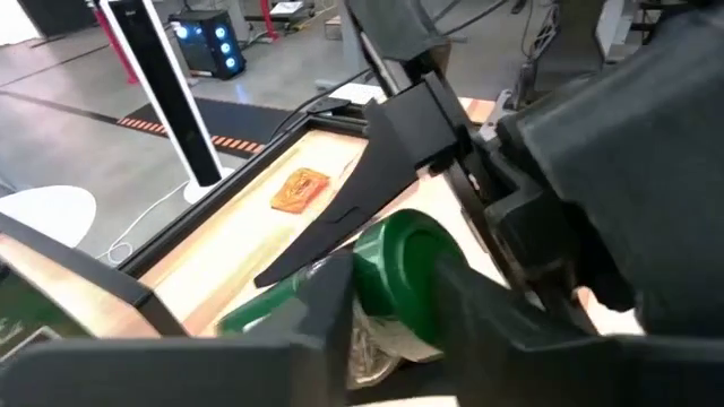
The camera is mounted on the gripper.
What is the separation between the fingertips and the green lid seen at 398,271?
1.8 centimeters.
